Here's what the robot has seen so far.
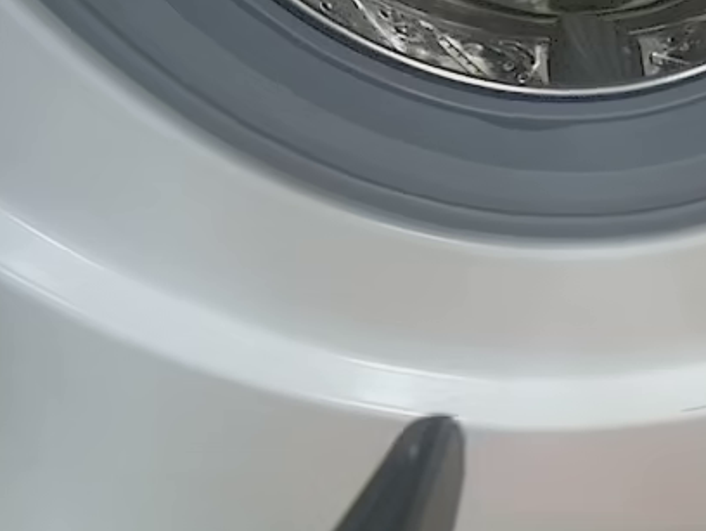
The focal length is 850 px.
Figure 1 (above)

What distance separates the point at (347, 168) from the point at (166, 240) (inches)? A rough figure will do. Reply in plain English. approx 3 inches
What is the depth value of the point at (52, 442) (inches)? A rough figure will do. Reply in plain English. Approximately 15 inches.
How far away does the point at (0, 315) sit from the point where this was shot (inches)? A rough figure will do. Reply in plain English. The point at (0, 315) sits about 13 inches away.
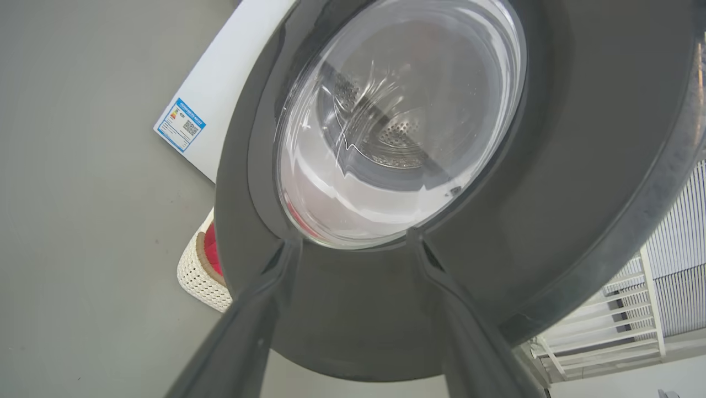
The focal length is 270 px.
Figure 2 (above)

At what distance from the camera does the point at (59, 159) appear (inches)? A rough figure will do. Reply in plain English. The camera is 18 inches from the point at (59, 159).
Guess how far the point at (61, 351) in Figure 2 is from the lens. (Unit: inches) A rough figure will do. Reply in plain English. About 14 inches from the camera.
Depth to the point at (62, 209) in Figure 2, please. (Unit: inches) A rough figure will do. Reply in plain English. It's about 17 inches away.
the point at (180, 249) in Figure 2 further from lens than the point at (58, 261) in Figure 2 Yes
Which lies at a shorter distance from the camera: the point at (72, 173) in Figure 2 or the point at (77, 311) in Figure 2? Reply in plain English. Looks like the point at (77, 311) in Figure 2.
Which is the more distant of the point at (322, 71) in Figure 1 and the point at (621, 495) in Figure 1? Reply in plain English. The point at (621, 495) in Figure 1 is further away.
